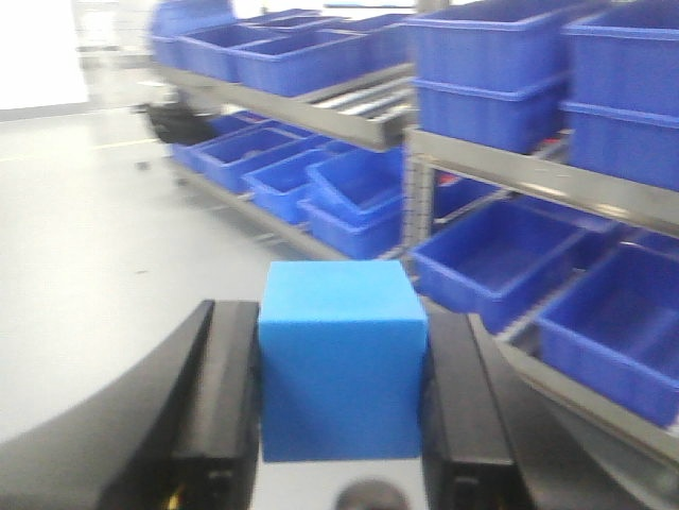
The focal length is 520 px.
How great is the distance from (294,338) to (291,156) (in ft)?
7.67

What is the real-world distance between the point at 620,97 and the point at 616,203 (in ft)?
0.73

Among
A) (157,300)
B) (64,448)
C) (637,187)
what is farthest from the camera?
(157,300)

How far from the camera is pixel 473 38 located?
3.735 ft

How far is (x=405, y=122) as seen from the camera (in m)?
1.46

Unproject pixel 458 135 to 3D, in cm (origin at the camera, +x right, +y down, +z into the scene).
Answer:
(34.5, -24.9, 137.5)

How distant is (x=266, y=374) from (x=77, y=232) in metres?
2.84

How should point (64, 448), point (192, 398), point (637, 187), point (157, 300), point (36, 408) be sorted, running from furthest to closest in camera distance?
point (157, 300)
point (36, 408)
point (637, 187)
point (192, 398)
point (64, 448)

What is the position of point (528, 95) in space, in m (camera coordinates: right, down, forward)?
(0.410, -0.275, 1.072)

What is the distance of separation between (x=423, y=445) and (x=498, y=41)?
3.786 ft

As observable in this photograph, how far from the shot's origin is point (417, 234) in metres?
1.71

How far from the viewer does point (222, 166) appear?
2.32 m

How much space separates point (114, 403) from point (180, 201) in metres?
3.11

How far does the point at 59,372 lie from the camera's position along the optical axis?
66.03 inches

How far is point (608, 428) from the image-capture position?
4.131 feet

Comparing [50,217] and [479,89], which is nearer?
[479,89]

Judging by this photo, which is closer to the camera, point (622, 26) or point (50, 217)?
point (622, 26)

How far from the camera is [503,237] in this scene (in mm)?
1841

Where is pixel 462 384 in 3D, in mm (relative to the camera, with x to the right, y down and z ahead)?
(23, 26, 88)

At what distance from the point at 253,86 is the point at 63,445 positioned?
1.84 m

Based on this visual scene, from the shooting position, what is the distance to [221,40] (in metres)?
2.13

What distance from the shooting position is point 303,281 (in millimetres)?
117

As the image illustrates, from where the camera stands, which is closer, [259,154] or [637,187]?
[637,187]
